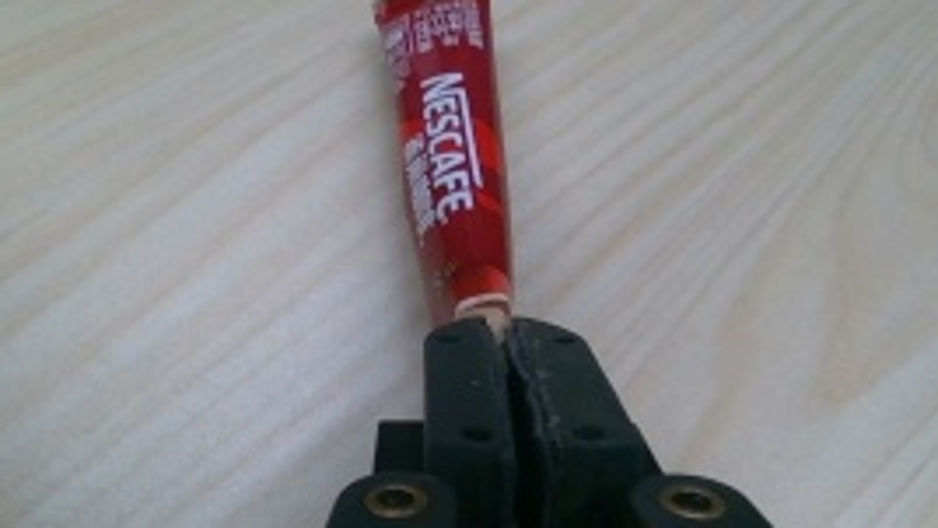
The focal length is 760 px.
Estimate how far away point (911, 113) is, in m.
0.187
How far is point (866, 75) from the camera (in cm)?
19.2
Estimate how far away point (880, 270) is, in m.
0.162
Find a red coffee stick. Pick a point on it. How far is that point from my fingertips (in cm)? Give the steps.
Where the fingertips would meet: at (503, 389), depth ≈ 11.2 cm
Red coffee stick: at (435, 26), depth ≈ 15.7 cm
Ahead = object depth − fingertip depth = 15.7 − 11.2 = 4.5 cm
Right of the fingertips ≈ -1.0 cm
Down from the fingertips ≈ -7.3 cm
Straight-line distance = √(ahead² + right² + down²) = √(4.5² + (-1.0)² + (-7.3)²) = 8.6 cm
